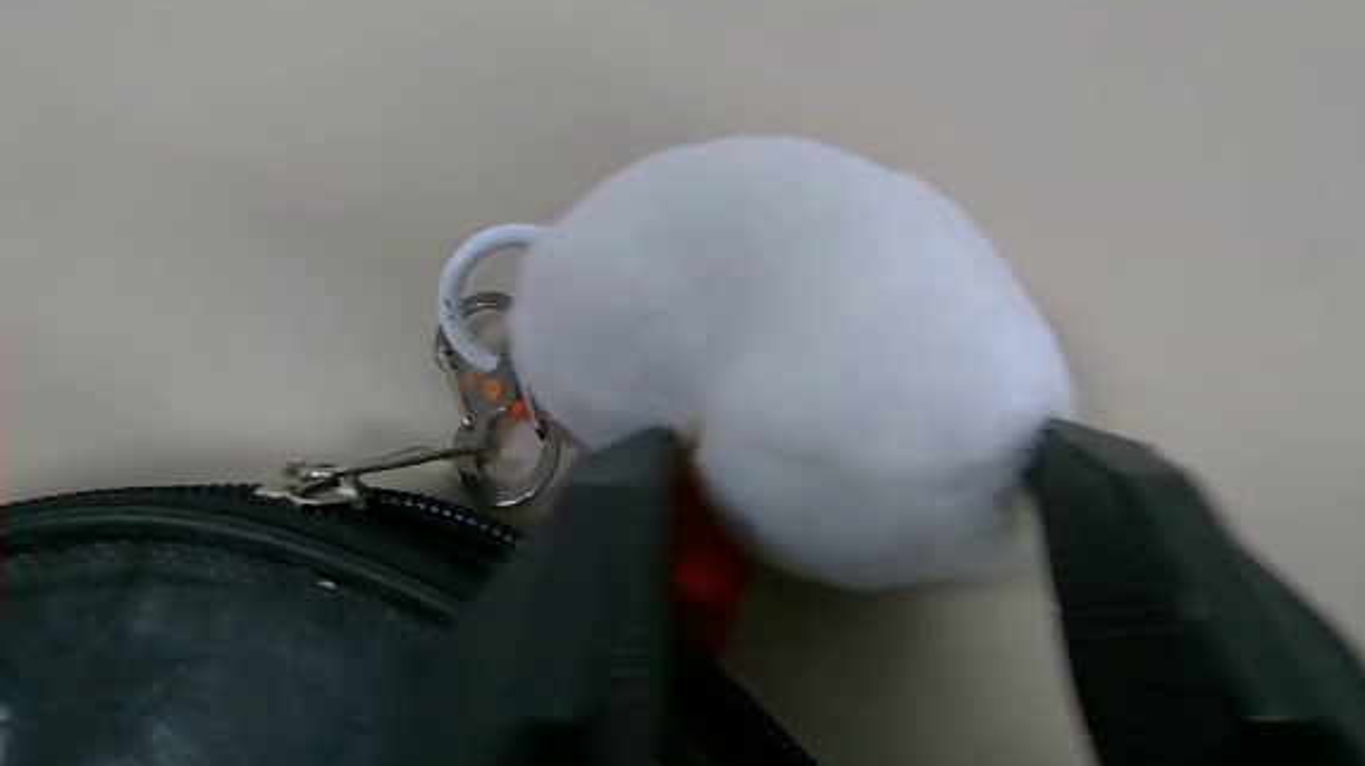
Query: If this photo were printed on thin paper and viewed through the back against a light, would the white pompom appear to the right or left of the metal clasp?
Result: Left
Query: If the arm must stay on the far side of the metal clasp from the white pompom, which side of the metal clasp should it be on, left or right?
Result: Left
